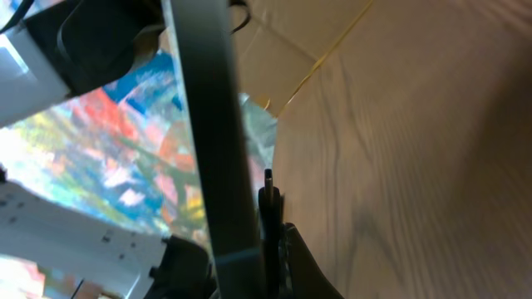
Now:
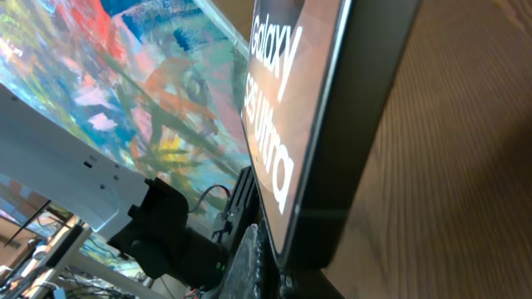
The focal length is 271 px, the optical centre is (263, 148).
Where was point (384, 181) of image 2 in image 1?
[380, 180]
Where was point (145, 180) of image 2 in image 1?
[162, 240]
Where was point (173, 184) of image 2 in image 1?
[208, 239]
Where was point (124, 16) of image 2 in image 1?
[127, 99]
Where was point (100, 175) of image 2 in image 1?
[118, 246]
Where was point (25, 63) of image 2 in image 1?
[57, 164]
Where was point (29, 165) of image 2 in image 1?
[57, 251]
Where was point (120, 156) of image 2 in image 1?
[155, 225]
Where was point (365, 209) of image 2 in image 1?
[369, 213]
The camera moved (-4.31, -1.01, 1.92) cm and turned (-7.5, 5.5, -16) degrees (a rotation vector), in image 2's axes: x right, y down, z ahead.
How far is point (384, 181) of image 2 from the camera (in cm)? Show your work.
Match in image 1: (380, 180)
Lens distortion: small
Corrected for the turn = (380, 180) rotated by (7.5, -5.5, 16) degrees = (341, 170)
Disparity in x = 341 - 384 = -43 px
Pixels from centre = 341 - 263 = 78 px
Depth = (focal length · move right - pixels from centre · move ahead) / disparity = (271 · (-4.31) - 78 · 1.92) / (-43) = (-1168.01 - 149.76) / (-43) = -1317.77 / (-43) = 30.6 cm
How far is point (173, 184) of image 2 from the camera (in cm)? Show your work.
Match in image 1: (208, 239)
Lens distortion: small
Corrected for the turn = (208, 239) rotated by (7.5, -5.5, 16) degrees = (164, 181)
Disparity in x = 164 - 173 = -9 px, too small to triangulate
Estimated depth ≈ 139.9 cm
